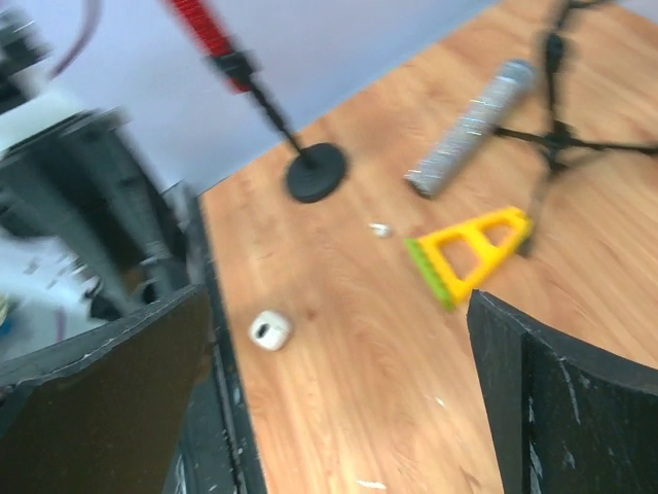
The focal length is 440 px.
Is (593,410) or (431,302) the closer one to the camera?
(593,410)

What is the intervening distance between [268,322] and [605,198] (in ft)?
1.378

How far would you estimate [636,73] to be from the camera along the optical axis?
531 mm

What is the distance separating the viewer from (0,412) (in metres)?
0.066

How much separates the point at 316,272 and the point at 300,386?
0.152 metres

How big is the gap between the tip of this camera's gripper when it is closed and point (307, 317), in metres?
0.428

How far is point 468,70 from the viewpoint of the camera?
2.184 feet

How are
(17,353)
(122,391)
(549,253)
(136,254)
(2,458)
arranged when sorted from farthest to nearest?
(17,353)
(549,253)
(136,254)
(122,391)
(2,458)

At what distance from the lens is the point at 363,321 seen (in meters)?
0.530

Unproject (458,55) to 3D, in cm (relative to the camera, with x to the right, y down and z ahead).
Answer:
(20.8, -30.9, 69.5)

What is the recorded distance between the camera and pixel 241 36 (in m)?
0.696

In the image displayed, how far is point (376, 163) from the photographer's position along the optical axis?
2.145 feet

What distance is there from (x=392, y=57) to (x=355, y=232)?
0.386 m

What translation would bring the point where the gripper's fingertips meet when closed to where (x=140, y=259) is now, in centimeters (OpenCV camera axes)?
(-13.1, -0.8, 15.8)

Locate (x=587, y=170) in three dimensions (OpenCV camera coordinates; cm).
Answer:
(30.2, -9.0, 49.6)

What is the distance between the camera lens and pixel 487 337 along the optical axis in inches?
4.92

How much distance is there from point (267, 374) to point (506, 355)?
478 millimetres

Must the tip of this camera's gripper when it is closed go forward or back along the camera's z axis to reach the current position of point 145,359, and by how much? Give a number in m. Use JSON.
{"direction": "back", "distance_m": 0.040}

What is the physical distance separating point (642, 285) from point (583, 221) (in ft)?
0.298

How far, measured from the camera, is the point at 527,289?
1.509ft

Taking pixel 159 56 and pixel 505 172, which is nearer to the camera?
pixel 505 172

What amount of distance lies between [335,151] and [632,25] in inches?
17.56

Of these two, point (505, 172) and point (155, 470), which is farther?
point (505, 172)

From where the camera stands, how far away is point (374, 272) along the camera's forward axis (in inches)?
21.99

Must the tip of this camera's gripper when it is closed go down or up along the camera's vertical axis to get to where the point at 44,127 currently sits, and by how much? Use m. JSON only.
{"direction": "up", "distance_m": 0.086}

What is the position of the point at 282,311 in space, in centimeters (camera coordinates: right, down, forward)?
(-6.1, 8.5, 59.2)

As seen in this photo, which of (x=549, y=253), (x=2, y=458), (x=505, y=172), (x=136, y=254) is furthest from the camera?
(x=505, y=172)
